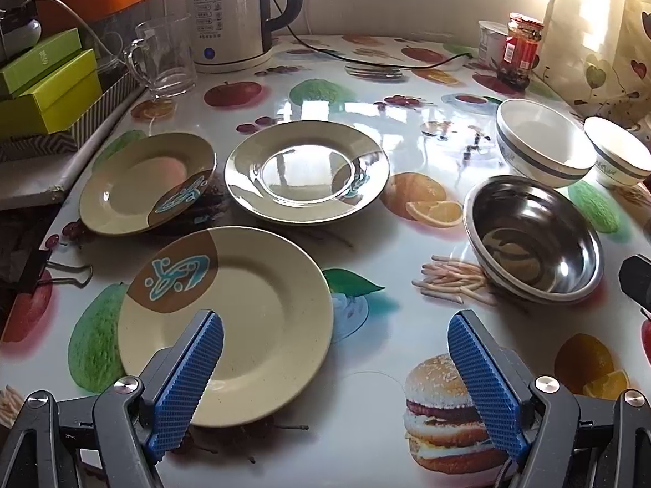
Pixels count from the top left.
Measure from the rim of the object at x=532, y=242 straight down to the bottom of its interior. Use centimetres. 4
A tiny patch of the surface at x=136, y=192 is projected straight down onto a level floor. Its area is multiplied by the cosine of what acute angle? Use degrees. 0
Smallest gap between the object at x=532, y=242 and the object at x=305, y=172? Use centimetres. 7
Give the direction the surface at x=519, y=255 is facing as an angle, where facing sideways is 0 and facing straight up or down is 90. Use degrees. 86
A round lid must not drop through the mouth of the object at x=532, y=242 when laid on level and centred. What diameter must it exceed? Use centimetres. 12
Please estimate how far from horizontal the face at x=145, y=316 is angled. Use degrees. 20
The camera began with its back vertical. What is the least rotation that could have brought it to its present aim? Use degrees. 51
